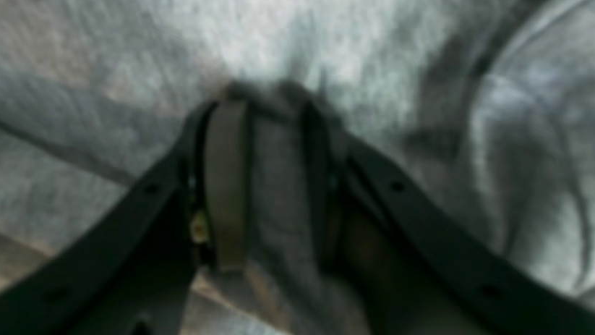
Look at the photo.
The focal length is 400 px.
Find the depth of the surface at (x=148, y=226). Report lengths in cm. approximately 7.1 cm
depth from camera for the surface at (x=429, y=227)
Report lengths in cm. approximately 7.3 cm
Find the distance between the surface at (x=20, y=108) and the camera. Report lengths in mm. approximately 109 mm
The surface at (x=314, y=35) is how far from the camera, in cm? approximately 10.4 cm
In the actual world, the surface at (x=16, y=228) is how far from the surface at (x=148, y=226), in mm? approximately 65 mm
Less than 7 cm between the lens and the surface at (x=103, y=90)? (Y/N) N
